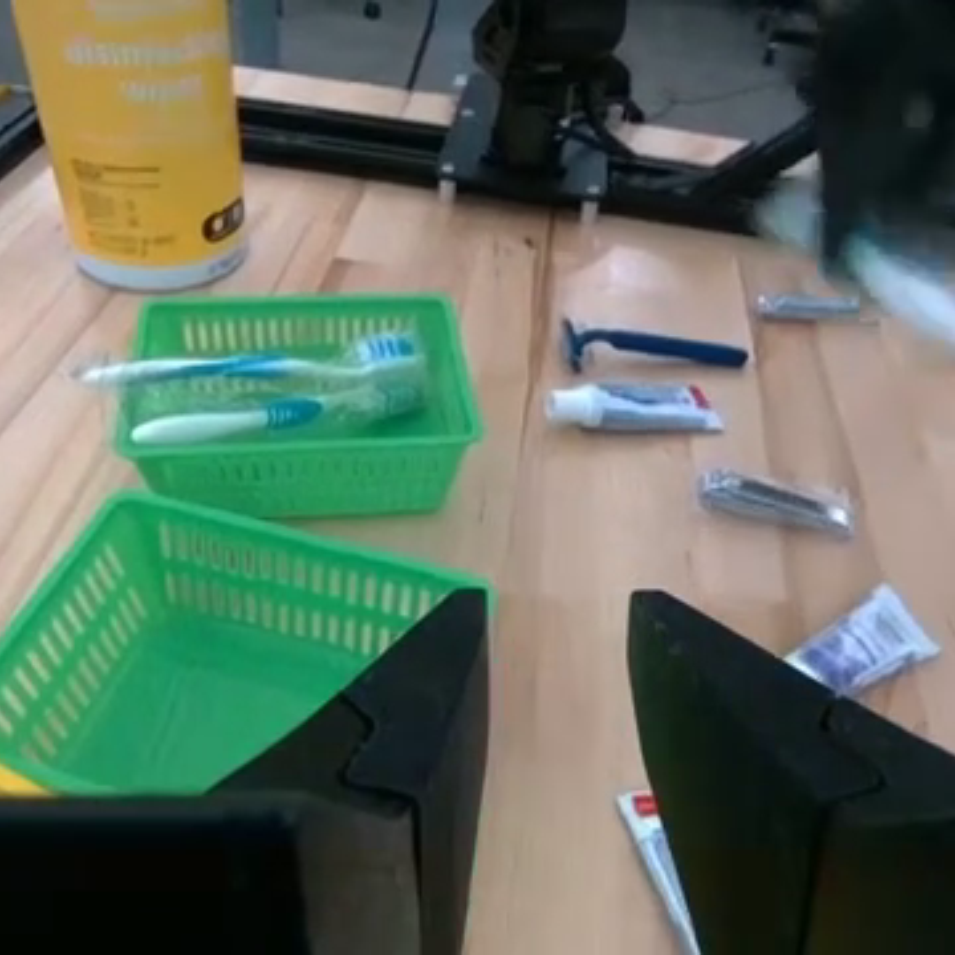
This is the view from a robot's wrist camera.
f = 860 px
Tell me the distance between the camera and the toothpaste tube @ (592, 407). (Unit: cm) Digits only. 45.8
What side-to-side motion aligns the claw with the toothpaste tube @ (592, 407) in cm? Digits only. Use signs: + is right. 4.6
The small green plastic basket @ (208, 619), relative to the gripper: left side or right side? left
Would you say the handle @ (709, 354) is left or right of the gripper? right
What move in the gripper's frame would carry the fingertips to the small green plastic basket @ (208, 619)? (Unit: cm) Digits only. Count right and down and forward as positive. -12.5, 11.7, 21.6
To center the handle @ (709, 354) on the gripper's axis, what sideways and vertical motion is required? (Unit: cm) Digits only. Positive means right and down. 12.3, 4.7
